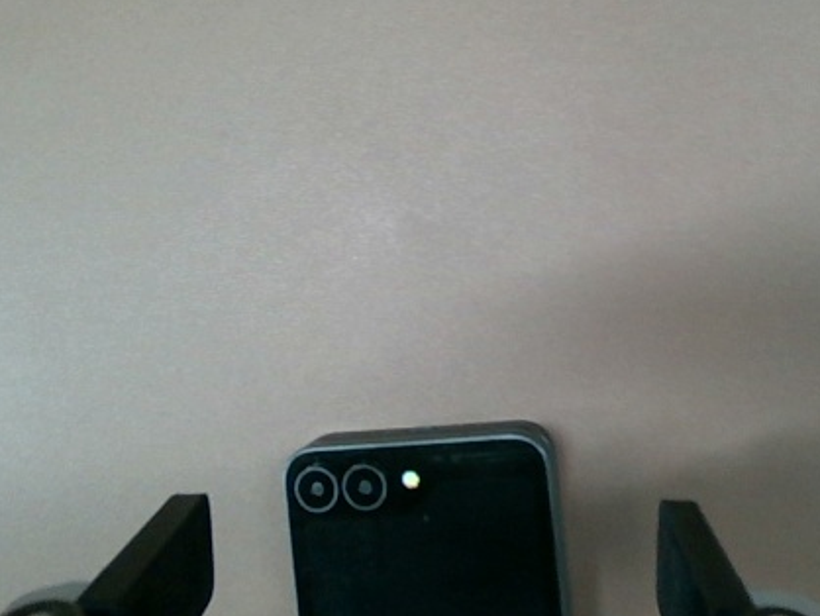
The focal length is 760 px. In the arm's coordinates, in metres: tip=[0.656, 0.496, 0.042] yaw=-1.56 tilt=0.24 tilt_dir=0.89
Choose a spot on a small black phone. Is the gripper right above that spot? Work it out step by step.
Small black phone: pixel (432, 583)
Spot straight below the gripper: (472, 477)
Gap right in the picture ≈ -0.011 m
Gap up in the picture ≈ -0.029 m
Picture right, in the arm's axes = (cos(yaw), sin(yaw)) = (cos(-1.56), sin(-1.56)) = (0.011, -1.000)
Picture up, in the arm's axes = (-sin(yaw), cos(yaw)) = (1.000, 0.011)
Move = gap right · picture right + gap up · picture up = -0.011 · (0.011, -1.000) + (-0.029) · (1.000, 0.011) = (-0.029, 0.011) m
New position = tip + move = (0.656, 0.496) + (-0.029, 0.011) = (0.627, 0.507) m
Distance to move = √((-0.029)² + 0.011²) = 0.031 m
Lined up (within 0.02 m)? 0.031 ≥ 0.02, so no
